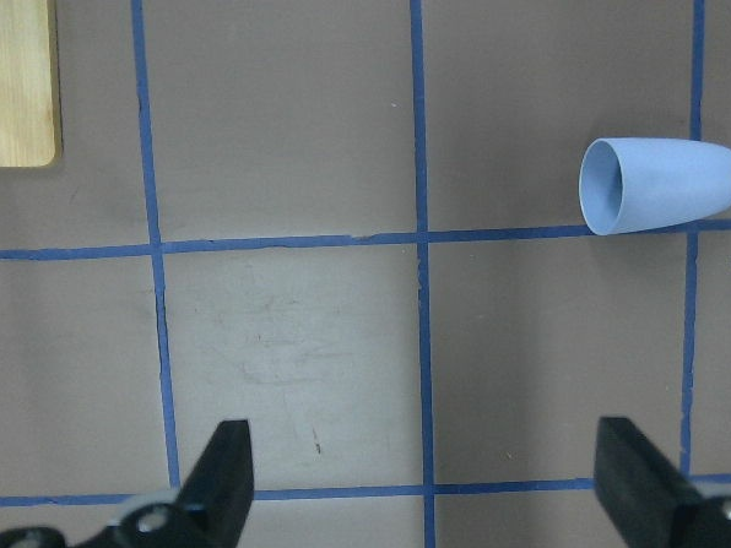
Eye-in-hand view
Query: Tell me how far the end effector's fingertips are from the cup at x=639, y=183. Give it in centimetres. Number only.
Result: 34.6
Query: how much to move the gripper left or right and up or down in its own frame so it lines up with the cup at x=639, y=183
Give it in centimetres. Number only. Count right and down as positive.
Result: 17.5, -6.3
